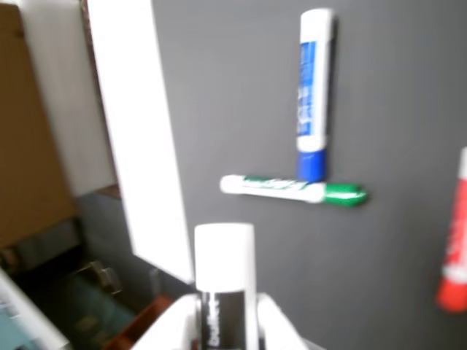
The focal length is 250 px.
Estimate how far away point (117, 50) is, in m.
0.331
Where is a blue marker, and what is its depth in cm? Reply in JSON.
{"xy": [314, 109], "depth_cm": 19.6}
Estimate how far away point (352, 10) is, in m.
0.167
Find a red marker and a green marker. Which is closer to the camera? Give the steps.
Red marker: pixel (457, 256), depth ≈ 15.5 cm
Green marker: pixel (291, 189), depth ≈ 22.6 cm
Depths: 15.5 < 22.6
Closer: red marker
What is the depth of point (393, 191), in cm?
18.9
